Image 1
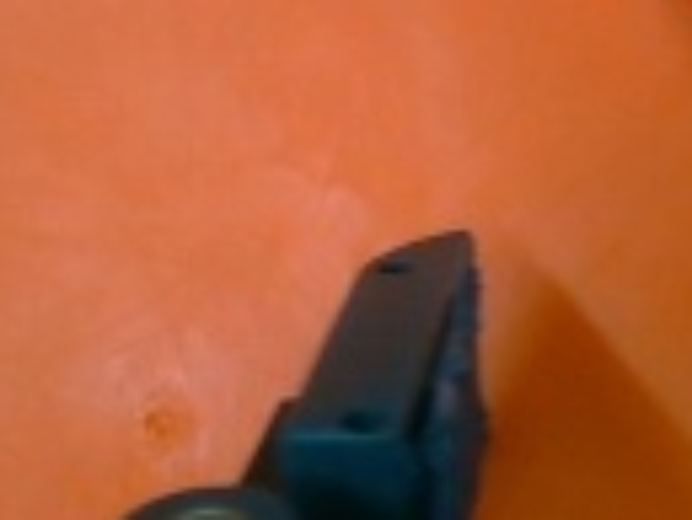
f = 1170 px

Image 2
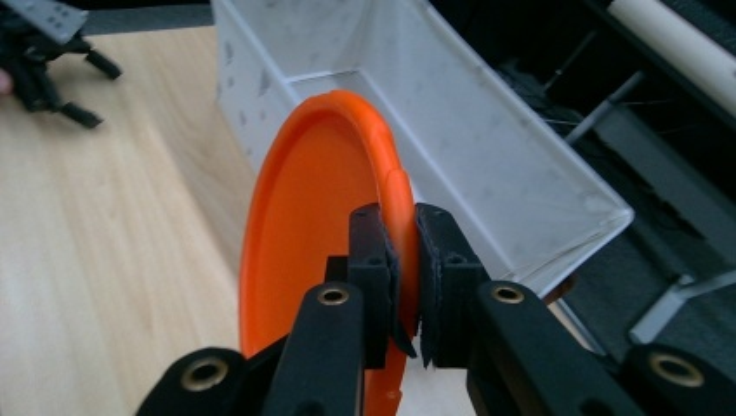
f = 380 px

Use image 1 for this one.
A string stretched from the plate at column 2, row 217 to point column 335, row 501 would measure 2.4 in.
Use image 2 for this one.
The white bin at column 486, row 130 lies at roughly 20.4 in from the camera.
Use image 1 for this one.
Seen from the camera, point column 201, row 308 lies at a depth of 4.3 in.
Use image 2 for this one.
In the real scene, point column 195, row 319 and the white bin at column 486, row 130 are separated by 17.0 in, point to point.
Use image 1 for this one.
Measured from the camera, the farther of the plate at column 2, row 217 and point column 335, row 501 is the plate at column 2, row 217.
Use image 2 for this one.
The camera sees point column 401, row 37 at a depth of 23.2 in.
